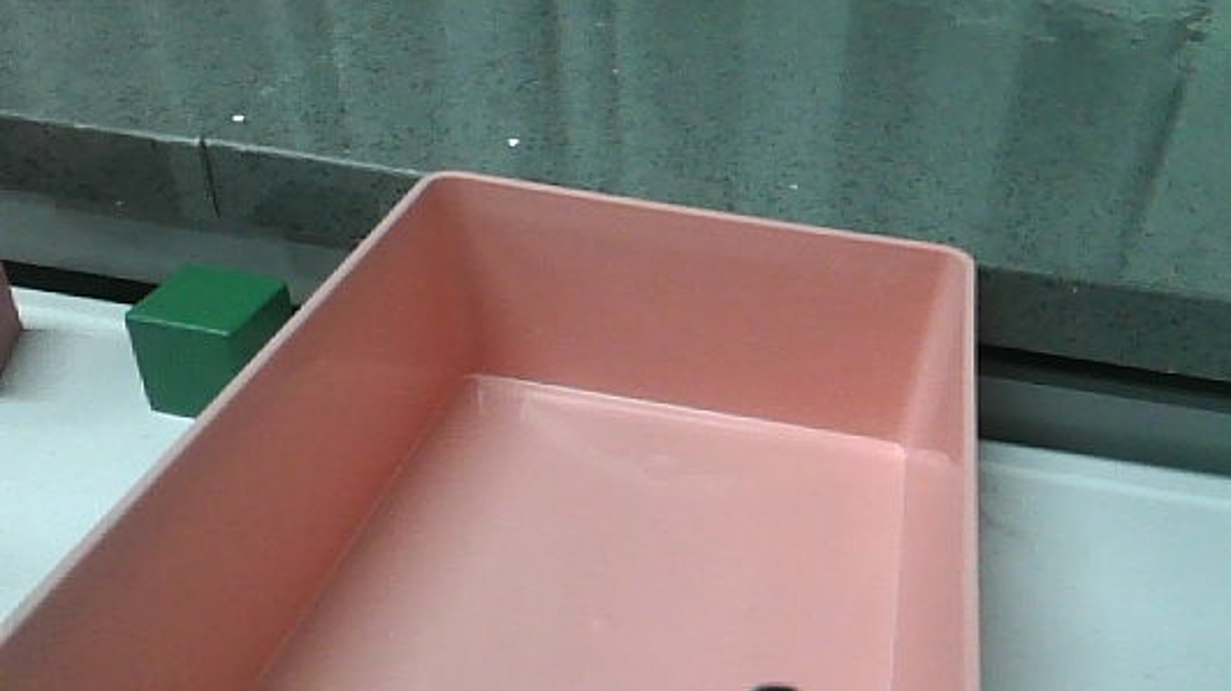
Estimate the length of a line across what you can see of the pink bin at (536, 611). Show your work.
Actual span ≈ 25.3 cm
Edge pixels: (31, 598), (977, 598)
Apparent span = 977 − 31 = 946 px
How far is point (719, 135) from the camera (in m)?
0.588
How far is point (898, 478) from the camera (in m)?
0.516
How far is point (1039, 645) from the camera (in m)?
0.446
